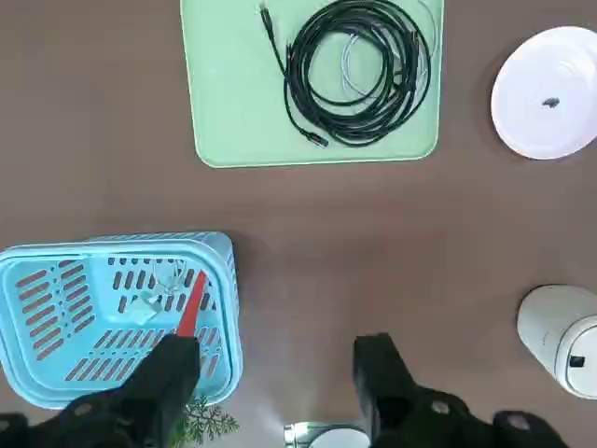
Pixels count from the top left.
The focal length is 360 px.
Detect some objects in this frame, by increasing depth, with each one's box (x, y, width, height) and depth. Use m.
1. white cylindrical container: [518, 286, 79, 113]; 0.521 m
2. black coiled cable: [261, 0, 170, 147]; 0.526 m
3. white plate: [492, 27, 105, 133]; 0.541 m
4. green tray: [181, 0, 263, 168]; 0.563 m
5. blue plastic basket: [0, 232, 243, 177]; 0.578 m

